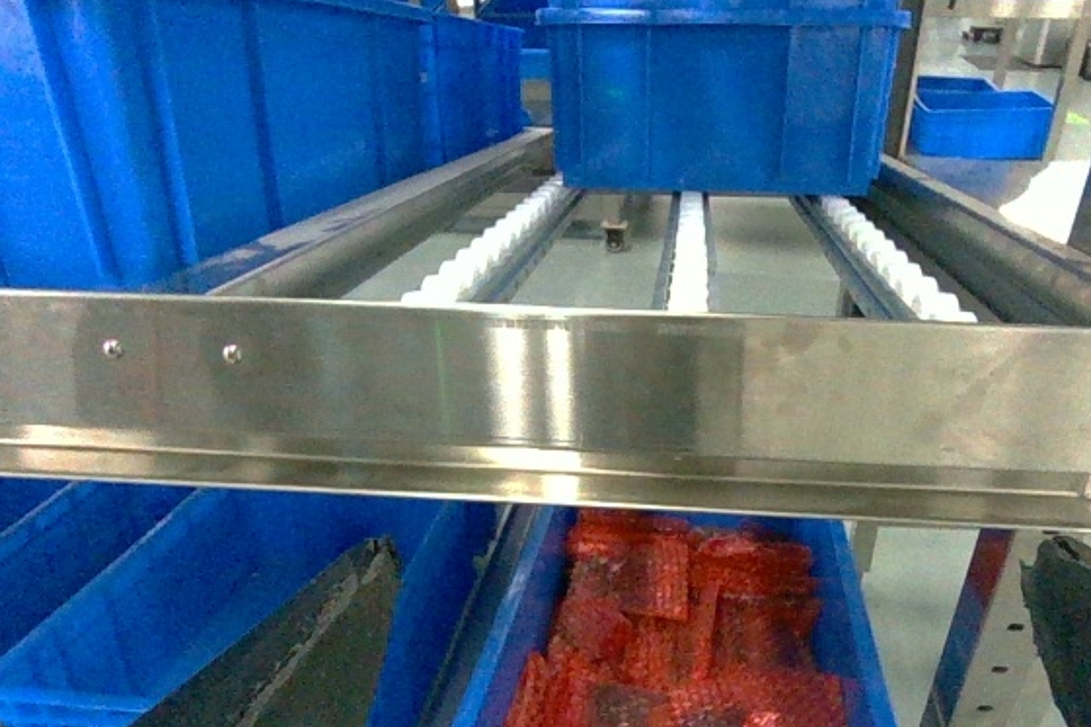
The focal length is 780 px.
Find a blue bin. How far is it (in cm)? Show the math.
Location: (673, 102)
Edges: (553, 101), (886, 103)
Size in the image = sqrt((886 - 553)^2 + (103 - 101)^2) = 333 px
Real size ≈ 32.7 cm
Depth = focal length * real size / size in the image = 780 * 32.7 / 333 = 76.6 cm
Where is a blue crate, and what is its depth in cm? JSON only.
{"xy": [230, 556], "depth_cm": 99.7}
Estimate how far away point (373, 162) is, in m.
0.686
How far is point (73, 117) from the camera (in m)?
0.376
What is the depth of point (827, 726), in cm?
70.6
